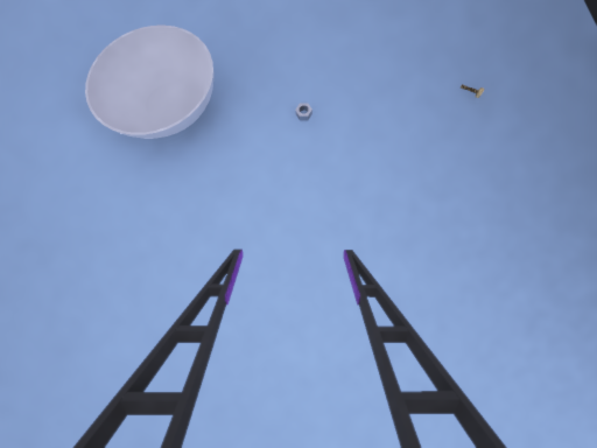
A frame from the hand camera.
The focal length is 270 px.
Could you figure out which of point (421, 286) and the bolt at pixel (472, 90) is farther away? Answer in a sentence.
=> Comparing the bolt at pixel (472, 90) and point (421, 286), the more distant object is the bolt at pixel (472, 90).
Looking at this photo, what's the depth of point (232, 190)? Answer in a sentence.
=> Looking through the camera, point (232, 190) is about 0.342 meters away.
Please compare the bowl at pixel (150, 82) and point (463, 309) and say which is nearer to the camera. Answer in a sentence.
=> Of the bowl at pixel (150, 82) and point (463, 309), the one in front from the camera's view is point (463, 309).
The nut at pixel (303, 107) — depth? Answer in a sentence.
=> From where the picture was taken, the nut at pixel (303, 107) is about 0.360 meters away.
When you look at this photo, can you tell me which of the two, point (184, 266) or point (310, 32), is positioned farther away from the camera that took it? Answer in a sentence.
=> For point (184, 266) versus point (310, 32), the deeper object is point (310, 32).
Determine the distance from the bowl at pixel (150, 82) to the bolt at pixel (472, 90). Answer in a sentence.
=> The estimated distance from the bolt at pixel (472, 90) to the bowl at pixel (150, 82) is 0.436 meters.
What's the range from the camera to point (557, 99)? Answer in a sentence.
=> Along the camera's viewing axis, point (557, 99) is 0.349 meters out.
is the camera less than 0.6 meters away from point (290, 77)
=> yep
